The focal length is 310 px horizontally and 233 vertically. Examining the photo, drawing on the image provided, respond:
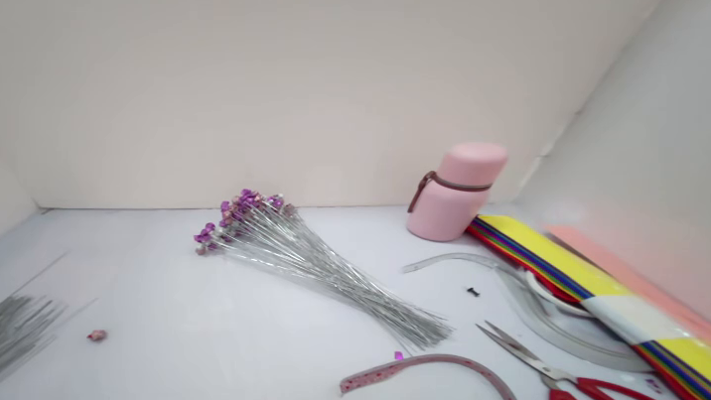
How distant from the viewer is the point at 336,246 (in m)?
0.425

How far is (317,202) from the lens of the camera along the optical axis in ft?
2.461

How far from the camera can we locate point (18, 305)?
0.732 ft

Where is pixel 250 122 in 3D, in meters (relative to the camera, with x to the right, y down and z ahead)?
(-0.460, -0.451, 1.406)

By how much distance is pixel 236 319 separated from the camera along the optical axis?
0.268 m

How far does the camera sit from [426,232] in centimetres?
48.3

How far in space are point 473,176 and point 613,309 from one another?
0.760ft

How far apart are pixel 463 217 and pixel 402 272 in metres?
0.149

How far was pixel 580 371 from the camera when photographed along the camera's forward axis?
30.4cm

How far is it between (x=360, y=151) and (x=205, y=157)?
0.503m

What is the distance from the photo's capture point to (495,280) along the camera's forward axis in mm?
409

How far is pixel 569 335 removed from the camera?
1.131ft

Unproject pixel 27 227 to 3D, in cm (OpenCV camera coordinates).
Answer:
(-46.8, 4.1, 34.4)

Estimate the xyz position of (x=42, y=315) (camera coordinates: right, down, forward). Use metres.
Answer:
(-0.307, 0.146, 0.219)

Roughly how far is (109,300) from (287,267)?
20.4 centimetres

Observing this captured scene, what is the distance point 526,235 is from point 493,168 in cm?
14.0

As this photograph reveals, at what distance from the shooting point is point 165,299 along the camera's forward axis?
0.272 metres
